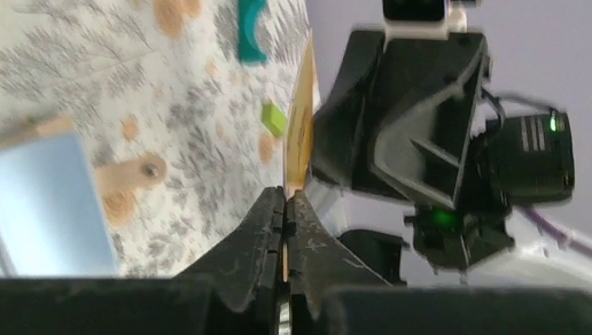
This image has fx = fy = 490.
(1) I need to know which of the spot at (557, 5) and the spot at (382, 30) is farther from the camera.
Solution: I'd go with the spot at (557, 5).
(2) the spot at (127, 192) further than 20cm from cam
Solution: yes
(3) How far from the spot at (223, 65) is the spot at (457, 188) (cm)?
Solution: I'd say 31.8cm.
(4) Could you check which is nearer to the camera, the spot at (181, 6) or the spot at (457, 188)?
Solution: That's the spot at (457, 188).
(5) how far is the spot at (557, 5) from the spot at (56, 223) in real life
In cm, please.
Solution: Just about 67.6cm.
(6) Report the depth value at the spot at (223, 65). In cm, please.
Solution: About 50.8cm from the camera.
